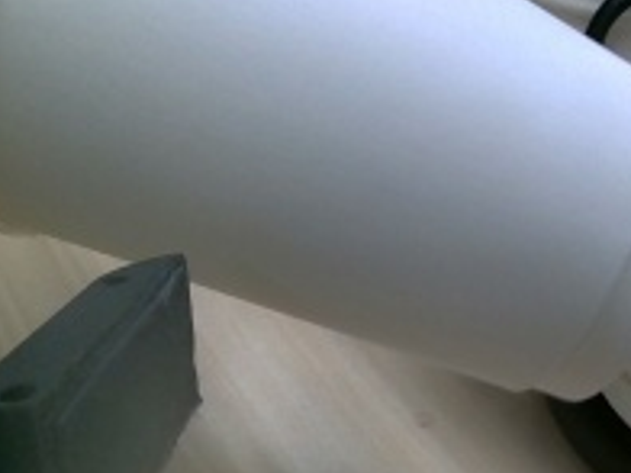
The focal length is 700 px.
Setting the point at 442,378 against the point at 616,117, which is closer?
the point at 616,117

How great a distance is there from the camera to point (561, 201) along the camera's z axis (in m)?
0.107

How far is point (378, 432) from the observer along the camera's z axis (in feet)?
0.680

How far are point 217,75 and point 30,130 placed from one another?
1.20 inches

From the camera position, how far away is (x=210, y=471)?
193 millimetres

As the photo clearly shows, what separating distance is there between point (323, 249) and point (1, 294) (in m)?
0.166

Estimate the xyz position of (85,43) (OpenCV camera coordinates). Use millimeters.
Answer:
(-33, -28, 106)

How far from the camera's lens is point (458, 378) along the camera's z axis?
22.7 centimetres

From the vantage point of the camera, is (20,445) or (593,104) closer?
(20,445)

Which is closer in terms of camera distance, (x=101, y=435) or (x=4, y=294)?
(x=101, y=435)

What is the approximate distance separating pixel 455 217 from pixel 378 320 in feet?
0.086

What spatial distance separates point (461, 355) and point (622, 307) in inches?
1.20

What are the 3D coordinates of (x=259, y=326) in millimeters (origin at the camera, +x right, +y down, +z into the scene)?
(-18, 30, 240)

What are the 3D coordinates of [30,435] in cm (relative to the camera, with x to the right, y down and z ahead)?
(-2.5, 1.8, 6.6)

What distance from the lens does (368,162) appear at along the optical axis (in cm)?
10.7

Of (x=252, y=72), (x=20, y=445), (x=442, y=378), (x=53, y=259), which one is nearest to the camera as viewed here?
(x=20, y=445)

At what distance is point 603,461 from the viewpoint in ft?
0.636

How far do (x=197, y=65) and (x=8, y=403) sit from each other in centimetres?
5.7

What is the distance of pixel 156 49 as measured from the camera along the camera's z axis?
0.106m

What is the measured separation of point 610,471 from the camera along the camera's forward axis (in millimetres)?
193

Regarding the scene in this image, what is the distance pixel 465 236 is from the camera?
11.0cm

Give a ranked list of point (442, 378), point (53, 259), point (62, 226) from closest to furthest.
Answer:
point (62, 226)
point (442, 378)
point (53, 259)

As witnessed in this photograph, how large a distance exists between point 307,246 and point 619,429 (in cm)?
13.5
